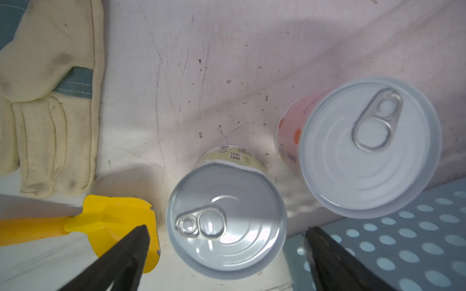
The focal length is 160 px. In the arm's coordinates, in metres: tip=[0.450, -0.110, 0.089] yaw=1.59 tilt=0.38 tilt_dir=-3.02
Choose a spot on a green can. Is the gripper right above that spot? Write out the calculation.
Green can: pixel (227, 219)
Spot straight below the gripper: (229, 228)
Gap right in the picture ≈ -0.002 m
Gap up in the picture ≈ 0.006 m
Picture right, in the arm's axes = (cos(yaw), sin(yaw)) = (cos(1.59), sin(1.59)) = (-0.019, 1.000)
Picture up, in the arm's axes = (-sin(yaw), cos(yaw)) = (-1.000, -0.019)
Move = gap right × picture right + gap up × picture up = -0.002 × (-0.019, 1.000) + 0.006 × (-1.000, -0.019) = (-0.006, -0.002) m
Target = tip + move = (0.450, -0.110) + (-0.006, -0.002) = (0.444, -0.112) m
Distance to move = √((-0.006)² + (-0.002)²) = 0.006 m
Lined up (within 0.02 m)? 0.006 < 0.02, so yes
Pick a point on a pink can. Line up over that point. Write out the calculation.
Pink can: pixel (368, 148)
Spot straight below the gripper: (229, 228)
Gap right in the picture ≈ 0.078 m
Gap up in the picture ≈ 0.048 m
Picture right, in the arm's axes = (cos(yaw), sin(yaw)) = (cos(1.59), sin(1.59)) = (-0.019, 1.000)
Picture up, in the arm's axes = (-sin(yaw), cos(yaw)) = (-1.000, -0.019)
Move = gap right × picture right + gap up × picture up = 0.078 × (-0.019, 1.000) + 0.048 × (-1.000, -0.019) = (-0.049, 0.077) m
Target = tip + move = (0.450, -0.110) + (-0.049, 0.077) = (0.401, -0.033) m
Distance to move = √((-0.049)² + 0.077²) = 0.091 m
Already lined up (within 0.02 m)? 0.091 ≥ 0.02, so no
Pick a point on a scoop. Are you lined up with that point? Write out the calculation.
Scoop: pixel (113, 221)
Spot straight below the gripper: (229, 228)
Gap right in the picture ≈ -0.121 m
Gap up in the picture ≈ -0.030 m, ignoring height (the point only appears above the landing spot because of the viewpoint)
Picture right, in the arm's axes = (cos(yaw), sin(yaw)) = (cos(1.59), sin(1.59)) = (-0.019, 1.000)
Picture up, in the arm's axes = (-sin(yaw), cos(yaw)) = (-1.000, -0.019)
Move = gap right × picture right + gap up × picture up = -0.121 × (-0.019, 1.000) + (-0.030) × (-1.000, -0.019) = (0.032, -0.120) m
Target = tip + move = (0.450, -0.110) + (0.032, -0.120) = (0.482, -0.230) m
Distance to move = √(0.032² + (-0.120)²) = 0.124 m
Lined up (within 0.02 m)? 0.124 ≥ 0.02, so no
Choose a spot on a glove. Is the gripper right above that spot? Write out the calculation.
Glove: pixel (50, 101)
Spot straight below the gripper: (229, 228)
Gap right in the picture ≈ -0.160 m
Gap up in the picture ≈ 0.082 m
Picture right, in the arm's axes = (cos(yaw), sin(yaw)) = (cos(1.59), sin(1.59)) = (-0.019, 1.000)
Picture up, in the arm's axes = (-sin(yaw), cos(yaw)) = (-1.000, -0.019)
Move = gap right × picture right + gap up × picture up = -0.160 × (-0.019, 1.000) + 0.082 × (-1.000, -0.019) = (-0.079, -0.162) m
Target = tip + move = (0.450, -0.110) + (-0.079, -0.162) = (0.371, -0.272) m
Distance to move = √((-0.079)² + (-0.162)²) = 0.180 m
Lined up (within 0.02 m)? 0.180 ≥ 0.02, so no
